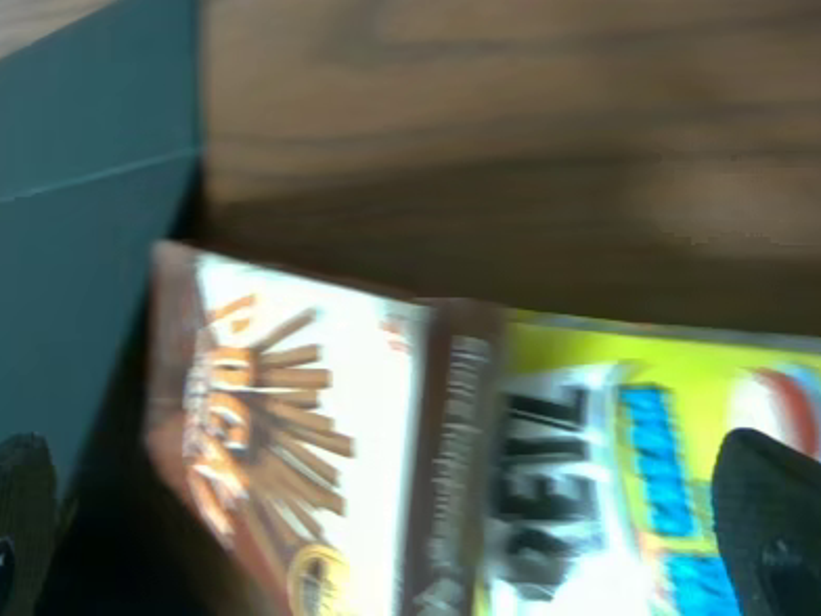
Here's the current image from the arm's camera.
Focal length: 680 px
Input: Is the brown snack box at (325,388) to your left, gripper-wise? Reply YES or NO.
Output: YES.
Input: Could you estimate how far the brown snack box is from the camera?
Output: 15 centimeters.
